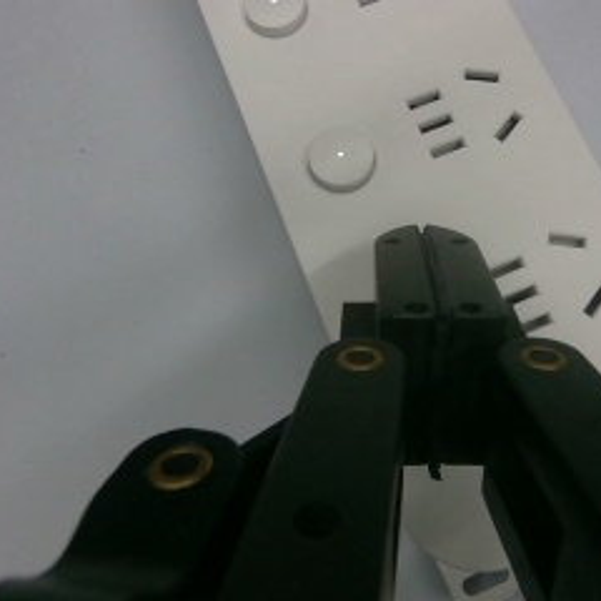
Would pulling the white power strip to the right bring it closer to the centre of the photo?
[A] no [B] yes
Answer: A
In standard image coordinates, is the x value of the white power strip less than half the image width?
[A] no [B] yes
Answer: A
